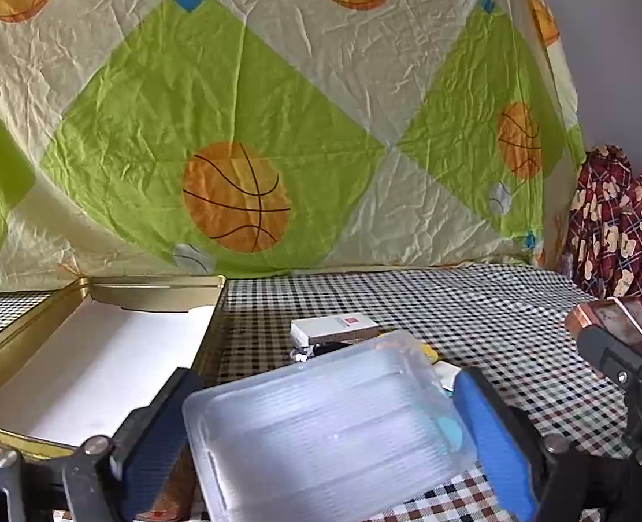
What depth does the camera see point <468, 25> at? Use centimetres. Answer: Approximately 51.8 centimetres.
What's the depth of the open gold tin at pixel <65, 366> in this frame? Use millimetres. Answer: Roughly 247 millimetres.
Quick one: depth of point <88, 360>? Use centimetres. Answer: Approximately 26.6 centimetres.
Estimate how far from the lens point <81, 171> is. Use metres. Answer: Somewhere near 0.406 metres.
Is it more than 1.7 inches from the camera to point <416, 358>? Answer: Yep
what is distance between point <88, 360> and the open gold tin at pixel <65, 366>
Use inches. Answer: About 1.0 inches apart.
